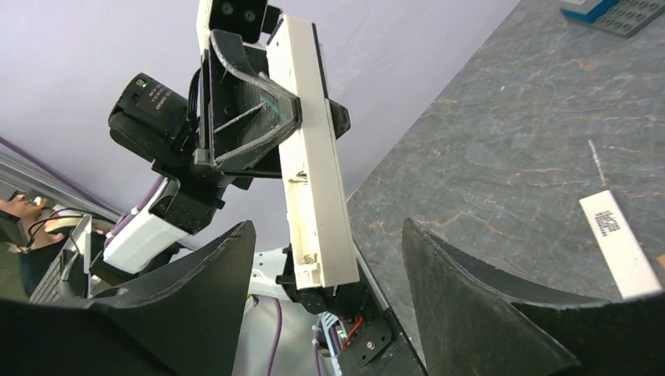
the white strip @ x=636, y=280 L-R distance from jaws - right: 0.274 meters
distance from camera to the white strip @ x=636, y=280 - 0.299 meters
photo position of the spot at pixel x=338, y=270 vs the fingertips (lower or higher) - lower
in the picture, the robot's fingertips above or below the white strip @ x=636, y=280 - above
